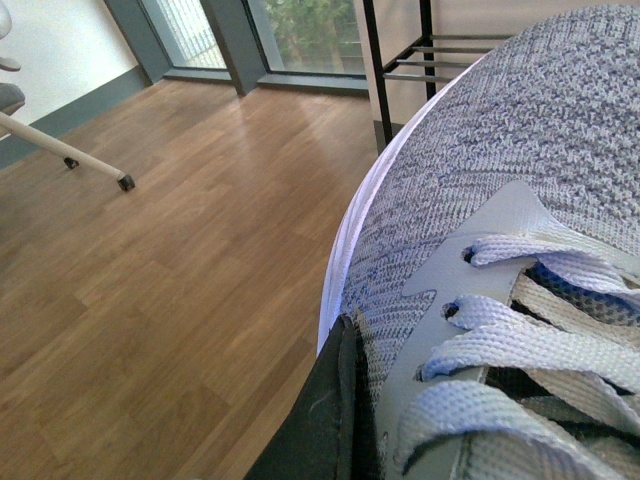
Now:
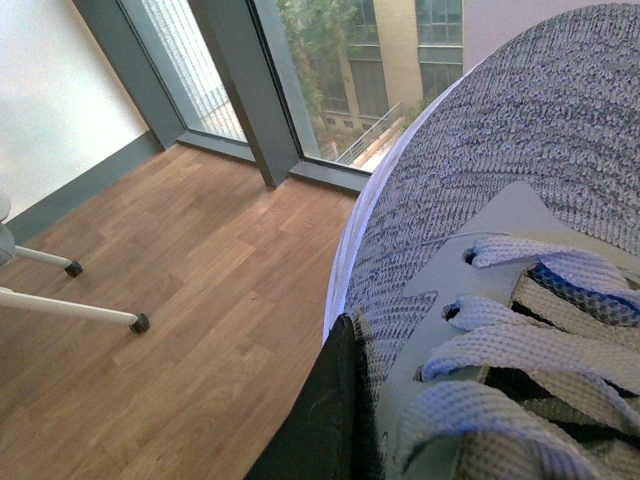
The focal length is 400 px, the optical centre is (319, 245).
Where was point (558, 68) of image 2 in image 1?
moved
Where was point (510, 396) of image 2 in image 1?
on the gripper
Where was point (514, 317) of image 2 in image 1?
on the gripper
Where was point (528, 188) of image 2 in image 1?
moved
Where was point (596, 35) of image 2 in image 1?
moved
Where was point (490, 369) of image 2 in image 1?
on the gripper
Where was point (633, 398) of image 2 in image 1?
on the gripper
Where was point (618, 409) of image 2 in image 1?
on the gripper
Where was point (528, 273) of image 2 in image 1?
on the gripper
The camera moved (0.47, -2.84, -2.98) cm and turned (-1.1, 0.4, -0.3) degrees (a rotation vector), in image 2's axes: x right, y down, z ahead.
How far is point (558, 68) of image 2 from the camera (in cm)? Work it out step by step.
Match in image 1: it moved, so can't triangulate
Estimated depth ≈ 11.1 cm
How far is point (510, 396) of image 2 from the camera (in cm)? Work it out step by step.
Match in image 1: it moves with the camera, so can't triangulate
Estimated depth ≈ 6.6 cm
